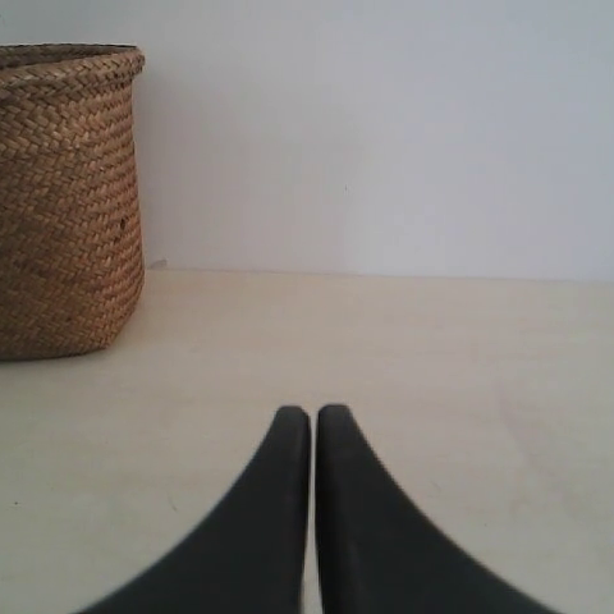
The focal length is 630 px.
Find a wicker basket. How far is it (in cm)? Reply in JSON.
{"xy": [23, 206], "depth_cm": 47.3}
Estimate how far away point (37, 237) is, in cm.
48.6
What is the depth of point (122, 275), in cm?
55.2
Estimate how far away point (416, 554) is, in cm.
7.0
